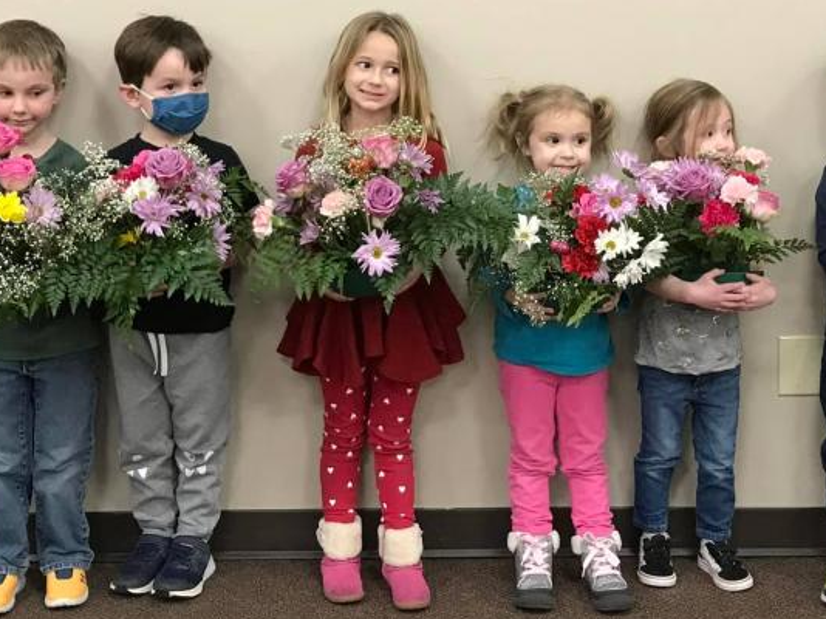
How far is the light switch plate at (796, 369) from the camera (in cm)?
315.6
